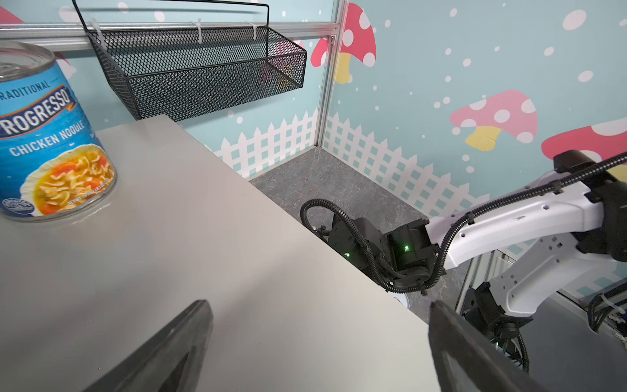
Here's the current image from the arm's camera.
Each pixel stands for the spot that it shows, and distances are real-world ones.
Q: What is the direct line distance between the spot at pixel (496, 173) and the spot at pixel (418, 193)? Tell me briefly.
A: Roughly 24cm.
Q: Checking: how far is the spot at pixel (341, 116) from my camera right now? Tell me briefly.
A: The camera is 93cm from the spot at pixel (341, 116).
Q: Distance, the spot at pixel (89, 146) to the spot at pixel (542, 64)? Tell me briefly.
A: Straight line: 81cm.
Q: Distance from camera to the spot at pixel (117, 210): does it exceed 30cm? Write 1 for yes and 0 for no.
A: 0
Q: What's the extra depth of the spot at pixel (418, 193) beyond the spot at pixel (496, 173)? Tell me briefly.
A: The spot at pixel (418, 193) is farther by 19cm.
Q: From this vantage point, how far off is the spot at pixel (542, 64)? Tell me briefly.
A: The spot at pixel (542, 64) sits about 50cm away.
